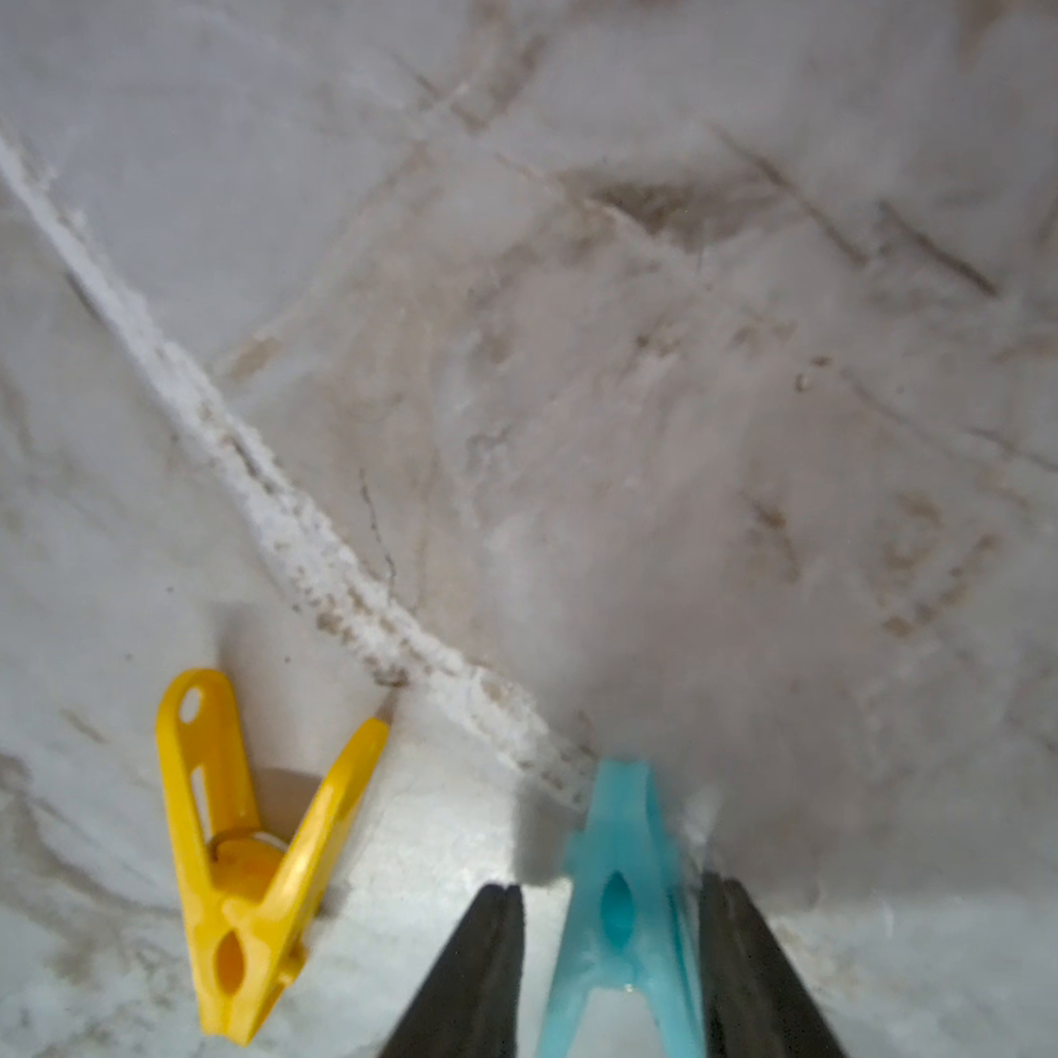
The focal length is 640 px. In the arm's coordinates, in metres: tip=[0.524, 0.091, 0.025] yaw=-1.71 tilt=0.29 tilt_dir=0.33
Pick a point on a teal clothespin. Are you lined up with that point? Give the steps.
Teal clothespin: pixel (629, 944)
Going straight down, the gripper lands at: (617, 917)
Offset right in the picture ≈ 0.003 m
Offset up in the picture ≈ 0.002 m
Picture right, in the arm's axes = (cos(yaw), sin(yaw)) = (cos(-1.71), sin(-1.71)) = (-0.139, -0.990)
Picture up, in the arm's axes = (-sin(yaw), cos(yaw)) = (0.990, -0.139)
Move = offset right × picture right + offset up × picture up = 0.003 × (-0.139, -0.990) + 0.002 × (0.990, -0.139) = (0.002, -0.003) m
Goal = tip + move = (0.524, 0.091) + (0.002, -0.003) = (0.526, 0.088) m
Distance to move = √(0.002² + (-0.003)²) = 0.004 m
Lined up (within 0.02 m)? 0.004 < 0.02, so yes
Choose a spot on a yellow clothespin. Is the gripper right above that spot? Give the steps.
Yellow clothespin: pixel (249, 889)
Going straight down, the gripper lands at: (617, 917)
Offset right in the picture ≈ -0.054 m
Offset up in the picture ≈ 0.004 m
Picture right, in the arm's axes = (cos(yaw), sin(yaw)) = (cos(-1.71), sin(-1.71)) = (-0.139, -0.990)
Picture up, in the arm's axes = (-sin(yaw), cos(yaw)) = (0.990, -0.139)
Move = offset right × picture right + offset up × picture up = -0.054 × (-0.139, -0.990) + 0.004 × (0.990, -0.139) = (0.011, 0.053) m
Goal = tip + move = (0.524, 0.091) + (0.011, 0.053) = (0.535, 0.144) m
Distance to move = √(0.011² + 0.053²) = 0.054 m
Lined up (within 0.02 m)? 0.054 ≥ 0.02, so no
